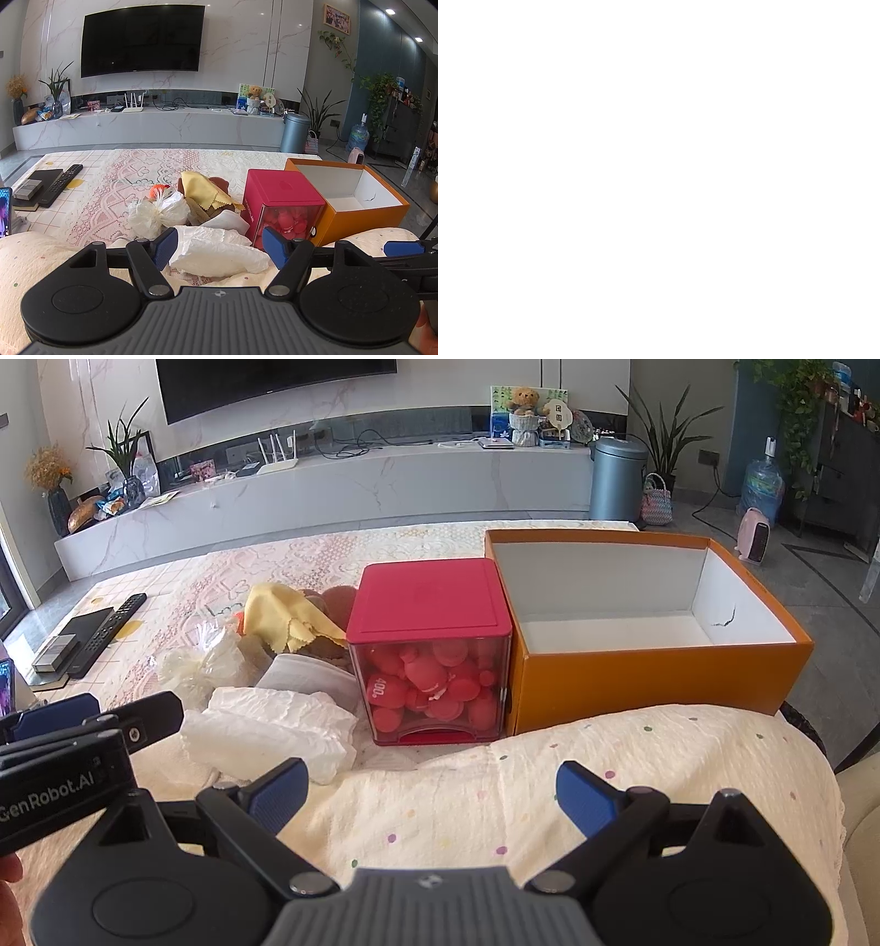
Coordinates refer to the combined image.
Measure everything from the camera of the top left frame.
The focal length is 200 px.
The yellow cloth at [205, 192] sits 353 millimeters from the camera.
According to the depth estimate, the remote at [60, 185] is 437 millimeters from the camera.
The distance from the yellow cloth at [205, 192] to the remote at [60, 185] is 426 millimeters.
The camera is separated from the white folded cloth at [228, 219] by 317 millimeters.
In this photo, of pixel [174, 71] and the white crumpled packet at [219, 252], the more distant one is pixel [174, 71].
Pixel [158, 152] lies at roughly 696 millimeters from the camera.
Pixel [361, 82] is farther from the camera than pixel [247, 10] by 380 millimeters.
